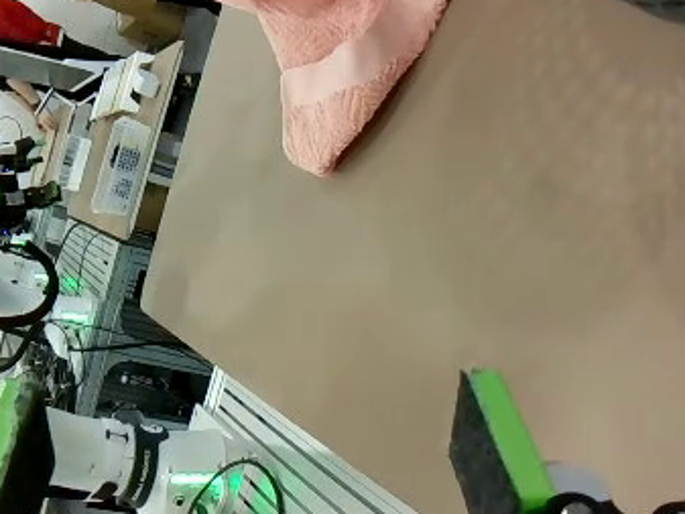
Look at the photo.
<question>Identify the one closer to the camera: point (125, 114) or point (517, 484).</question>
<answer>Point (517, 484)</answer>
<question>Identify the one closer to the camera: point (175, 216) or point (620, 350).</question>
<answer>Point (620, 350)</answer>
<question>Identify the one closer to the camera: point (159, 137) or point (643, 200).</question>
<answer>Point (643, 200)</answer>
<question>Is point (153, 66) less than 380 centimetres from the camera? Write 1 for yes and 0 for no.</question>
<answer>1</answer>
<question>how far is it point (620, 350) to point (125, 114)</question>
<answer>215.5 centimetres</answer>
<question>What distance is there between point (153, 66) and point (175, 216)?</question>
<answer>129.8 centimetres</answer>
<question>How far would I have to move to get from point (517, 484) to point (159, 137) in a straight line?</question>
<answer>210.4 centimetres</answer>
